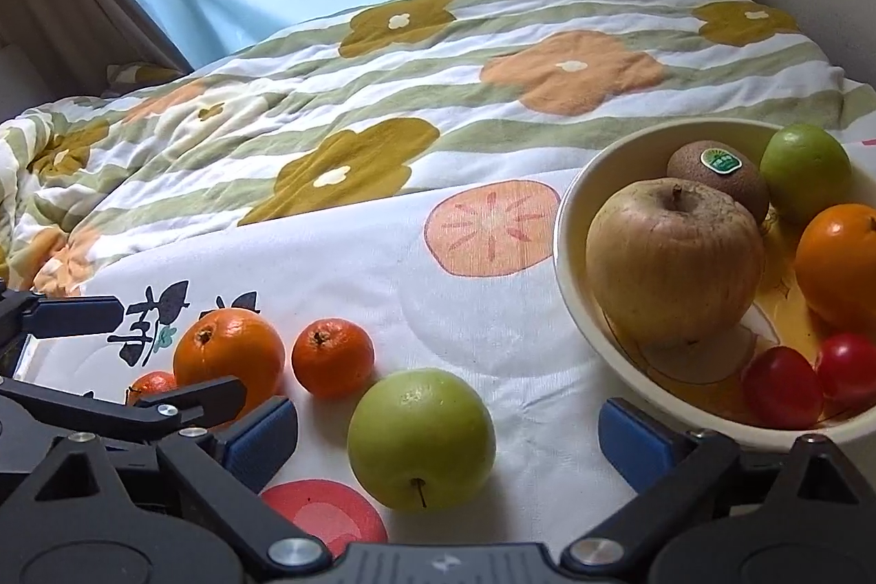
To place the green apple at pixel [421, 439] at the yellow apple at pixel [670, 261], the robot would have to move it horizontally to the right in the image.
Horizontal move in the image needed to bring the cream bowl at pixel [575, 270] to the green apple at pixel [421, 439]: left.
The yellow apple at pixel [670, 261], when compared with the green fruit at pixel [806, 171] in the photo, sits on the left.
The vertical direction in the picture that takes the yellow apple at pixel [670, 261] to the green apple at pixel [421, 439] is down.
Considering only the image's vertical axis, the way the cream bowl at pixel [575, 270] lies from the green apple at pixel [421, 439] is up.
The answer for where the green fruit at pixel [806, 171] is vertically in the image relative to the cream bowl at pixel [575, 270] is up.
